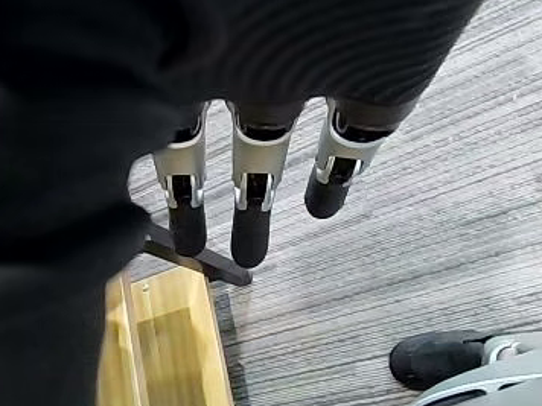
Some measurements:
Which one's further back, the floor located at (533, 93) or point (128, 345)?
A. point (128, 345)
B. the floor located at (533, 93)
B.
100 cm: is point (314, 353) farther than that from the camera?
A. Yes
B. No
B.
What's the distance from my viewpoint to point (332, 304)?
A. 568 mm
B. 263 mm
A.
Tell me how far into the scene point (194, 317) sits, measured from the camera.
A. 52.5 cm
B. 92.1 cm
A.
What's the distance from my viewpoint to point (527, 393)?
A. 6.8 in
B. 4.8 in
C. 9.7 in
B.
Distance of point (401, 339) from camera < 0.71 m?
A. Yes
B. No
A.
